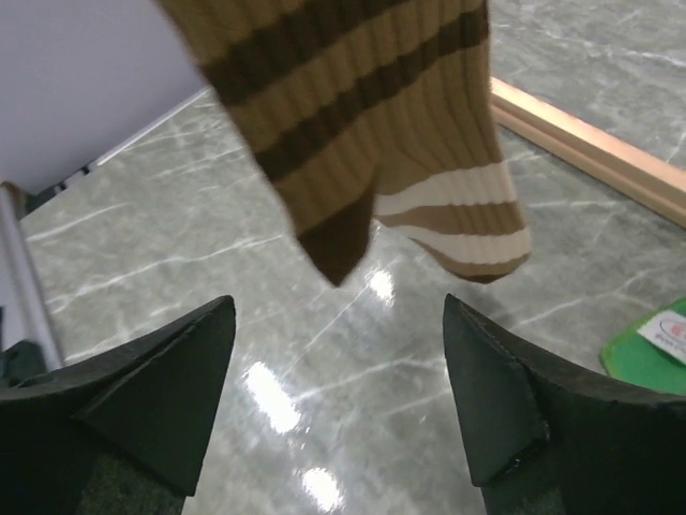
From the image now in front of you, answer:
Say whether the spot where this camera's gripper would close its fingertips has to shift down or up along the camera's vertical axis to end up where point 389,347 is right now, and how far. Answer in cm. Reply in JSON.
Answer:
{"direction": "down", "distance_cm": 4.5}

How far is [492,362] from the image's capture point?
0.311ft

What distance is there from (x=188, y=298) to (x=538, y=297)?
0.877 feet

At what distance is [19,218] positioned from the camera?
0.425 m

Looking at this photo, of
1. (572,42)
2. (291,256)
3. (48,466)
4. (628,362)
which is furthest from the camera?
(572,42)

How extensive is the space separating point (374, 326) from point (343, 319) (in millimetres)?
24

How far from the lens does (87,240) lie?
39.1 centimetres

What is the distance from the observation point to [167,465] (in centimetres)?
9.7

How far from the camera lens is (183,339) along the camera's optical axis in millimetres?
105

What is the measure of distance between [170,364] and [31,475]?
0.039 metres

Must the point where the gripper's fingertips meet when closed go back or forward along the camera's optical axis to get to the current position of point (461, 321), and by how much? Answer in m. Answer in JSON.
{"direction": "back", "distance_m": 0.026}

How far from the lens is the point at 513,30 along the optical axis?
15.53 inches

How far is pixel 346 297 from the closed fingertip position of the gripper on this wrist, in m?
0.167

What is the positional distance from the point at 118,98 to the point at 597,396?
1.661 ft

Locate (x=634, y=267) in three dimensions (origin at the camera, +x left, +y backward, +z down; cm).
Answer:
(-19.2, -28.4, 0.8)

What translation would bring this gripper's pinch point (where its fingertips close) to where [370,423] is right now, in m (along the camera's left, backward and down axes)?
(-0.018, -0.127, 0.092)

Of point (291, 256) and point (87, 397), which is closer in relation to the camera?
point (87, 397)

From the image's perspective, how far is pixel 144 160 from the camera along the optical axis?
0.420 metres

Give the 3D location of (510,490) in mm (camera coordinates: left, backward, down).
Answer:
(-32, -85, 48)

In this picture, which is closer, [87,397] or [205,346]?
[87,397]

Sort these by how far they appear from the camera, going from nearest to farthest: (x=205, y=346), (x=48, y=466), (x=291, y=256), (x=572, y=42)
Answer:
(x=48, y=466), (x=205, y=346), (x=291, y=256), (x=572, y=42)

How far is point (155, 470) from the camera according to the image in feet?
0.297

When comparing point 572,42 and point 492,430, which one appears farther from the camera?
point 572,42

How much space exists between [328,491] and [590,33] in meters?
0.432

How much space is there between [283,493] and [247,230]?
20.1cm

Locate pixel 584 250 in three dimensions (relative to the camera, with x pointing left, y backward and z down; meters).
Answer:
(-0.165, -0.295, -0.003)

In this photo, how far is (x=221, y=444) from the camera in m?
0.289
